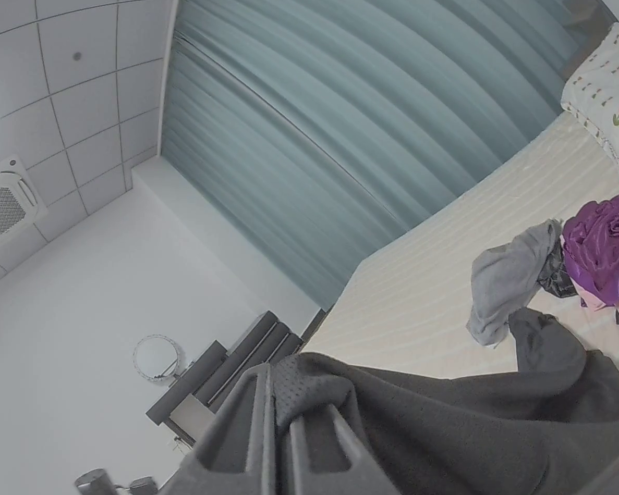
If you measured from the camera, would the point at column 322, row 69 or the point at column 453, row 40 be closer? The closer one is the point at column 453, row 40.
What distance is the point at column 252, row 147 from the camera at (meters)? Roughly 2.23 meters from the viewpoint.
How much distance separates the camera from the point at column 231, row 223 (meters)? Close to 3.15 meters.
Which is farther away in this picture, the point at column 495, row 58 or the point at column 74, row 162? The point at column 74, row 162 is the farther one.
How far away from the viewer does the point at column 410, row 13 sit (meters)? 1.09 meters, roughly.
